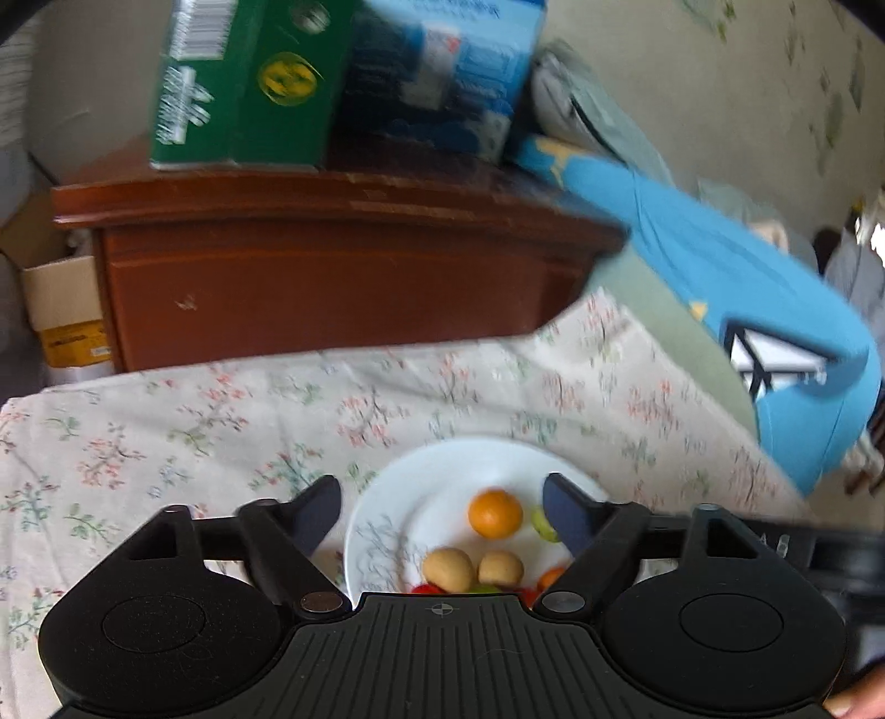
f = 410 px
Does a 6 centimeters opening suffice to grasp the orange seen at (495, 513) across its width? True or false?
true
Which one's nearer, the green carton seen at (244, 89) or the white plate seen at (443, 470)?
the green carton
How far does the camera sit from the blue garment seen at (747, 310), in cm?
about 27.6 centimeters
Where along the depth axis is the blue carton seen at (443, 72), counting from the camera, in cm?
about 39.9 centimeters
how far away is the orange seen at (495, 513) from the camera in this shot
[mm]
about 245 millimeters
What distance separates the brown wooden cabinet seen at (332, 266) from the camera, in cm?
about 28.9 centimeters
